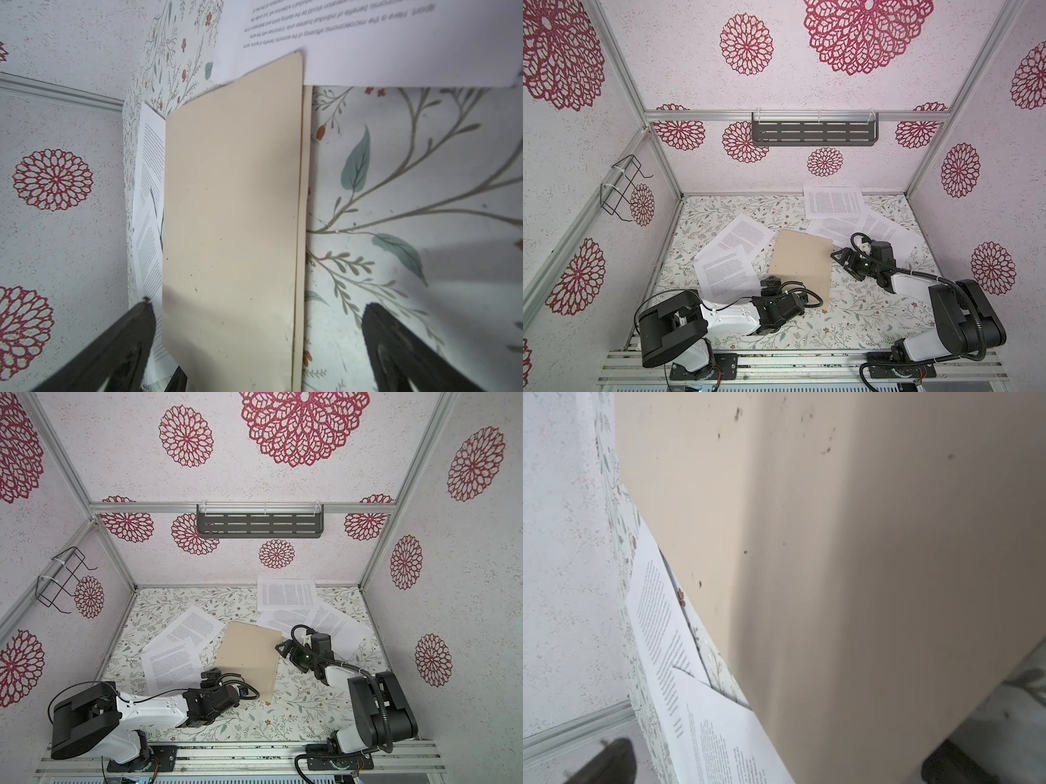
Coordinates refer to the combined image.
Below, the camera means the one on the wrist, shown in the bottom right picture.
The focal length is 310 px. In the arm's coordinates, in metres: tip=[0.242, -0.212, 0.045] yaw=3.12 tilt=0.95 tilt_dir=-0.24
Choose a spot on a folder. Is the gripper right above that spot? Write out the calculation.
Folder: at (894, 521)
Where the gripper would land: (847, 716)
Error right in the picture ≈ 0.011 m
Error up in the picture ≈ 0.065 m
Picture right, in the arm's axes = (cos(yaw), sin(yaw)) = (cos(3.12), sin(3.12)) = (-1.000, 0.022)
Picture up, in the arm's axes = (-sin(yaw), cos(yaw)) = (-0.022, -1.000)
Move = error right × picture right + error up × picture up = 0.011 × (-1.000, 0.022) + 0.065 × (-0.022, -1.000) = (-0.012, -0.065) m
New position = tip + move = (0.242, -0.212) + (-0.012, -0.065) = (0.230, -0.277) m
Distance to move = √((-0.012)² + (-0.065)²) = 0.066 m
Lined up (within 0.02 m)? 0.066 ≥ 0.02, so no
